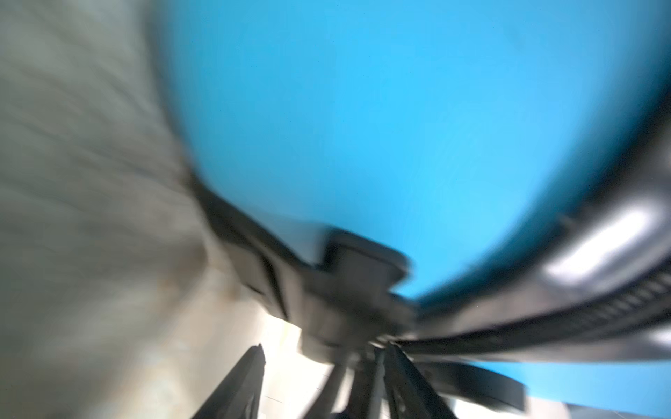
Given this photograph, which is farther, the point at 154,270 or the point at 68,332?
the point at 154,270

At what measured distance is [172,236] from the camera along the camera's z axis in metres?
0.081

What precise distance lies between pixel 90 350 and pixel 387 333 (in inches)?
3.50

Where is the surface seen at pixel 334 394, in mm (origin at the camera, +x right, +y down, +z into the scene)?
(5, 96, 139)

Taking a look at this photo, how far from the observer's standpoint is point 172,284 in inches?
3.48

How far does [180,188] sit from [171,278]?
32 millimetres

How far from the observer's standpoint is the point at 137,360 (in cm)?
8.0

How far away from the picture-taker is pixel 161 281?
8.1cm

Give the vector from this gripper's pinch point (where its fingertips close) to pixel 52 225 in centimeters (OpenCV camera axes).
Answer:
(-5.3, -5.0, -4.8)

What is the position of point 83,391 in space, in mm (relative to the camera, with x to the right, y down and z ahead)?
(-65, 42, 62)

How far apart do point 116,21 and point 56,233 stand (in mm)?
42

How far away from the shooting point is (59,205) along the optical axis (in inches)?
1.83

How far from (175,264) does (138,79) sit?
0.186ft

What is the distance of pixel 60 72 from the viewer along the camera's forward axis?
0.041m

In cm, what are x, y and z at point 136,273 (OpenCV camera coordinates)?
(-5.6, 1.5, 7.0)

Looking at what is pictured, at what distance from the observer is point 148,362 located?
0.086 metres

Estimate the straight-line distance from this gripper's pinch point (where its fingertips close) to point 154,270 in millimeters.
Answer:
68

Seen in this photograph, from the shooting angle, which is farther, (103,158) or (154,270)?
(154,270)

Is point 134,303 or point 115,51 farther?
point 134,303

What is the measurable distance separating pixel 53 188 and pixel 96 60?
2.5 cm

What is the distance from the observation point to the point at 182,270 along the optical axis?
92mm

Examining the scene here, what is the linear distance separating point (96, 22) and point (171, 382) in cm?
12.5

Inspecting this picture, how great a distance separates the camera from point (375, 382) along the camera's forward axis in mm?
131
